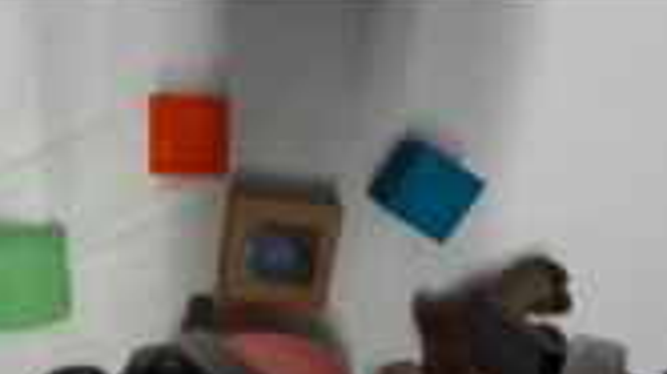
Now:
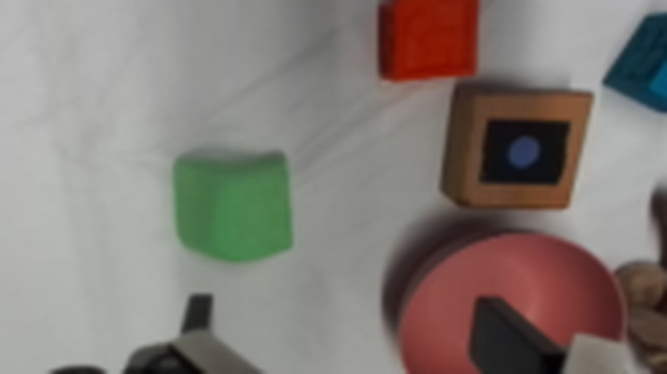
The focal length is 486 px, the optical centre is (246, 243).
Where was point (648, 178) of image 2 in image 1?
[410, 287]
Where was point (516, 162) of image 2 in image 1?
[273, 262]
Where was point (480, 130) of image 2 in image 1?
[239, 228]
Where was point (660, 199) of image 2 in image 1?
[419, 306]
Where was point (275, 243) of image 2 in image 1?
[48, 315]
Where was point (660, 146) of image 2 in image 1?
[419, 258]
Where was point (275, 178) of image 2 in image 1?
[50, 250]
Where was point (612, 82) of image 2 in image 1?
[374, 195]
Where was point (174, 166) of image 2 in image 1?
out of view
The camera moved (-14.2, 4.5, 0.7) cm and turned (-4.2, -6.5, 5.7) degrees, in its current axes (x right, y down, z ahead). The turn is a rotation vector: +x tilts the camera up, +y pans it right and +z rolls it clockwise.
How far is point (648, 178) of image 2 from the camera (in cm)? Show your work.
Match in image 1: (410, 287)
Lens distortion: small
Corrected for the turn = (410, 287) rotated by (4.2, 6.5, -5.7) degrees = (476, 232)
Disparity in x = 476 - 648 = -172 px
Pixels from centre = 476 - 246 = 230 px
Depth = (focal length * move right - pixels from centre * move ahead) / disparity = (486 * (-14.2) - 230 * 0.7) / (-172) = (-6901.2 - 161) / (-172) = -7062.2 / (-172) = 41.1 cm
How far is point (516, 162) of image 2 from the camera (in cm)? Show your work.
Match in image 1: (273, 262)
Lens distortion: small
Corrected for the turn = (273, 262) rotated by (4.2, 6.5, -5.7) degrees = (329, 221)
Disparity in x = 329 - 516 = -187 px
Pixels from centre = 329 - 246 = 83 px
Depth = (focal length * move right - pixels from centre * move ahead) / disparity = (486 * (-14.2) - 83 * 0.7) / (-187) = (-6901.2 - 58.1) / (-187) = -6959.3 / (-187) = 37.2 cm
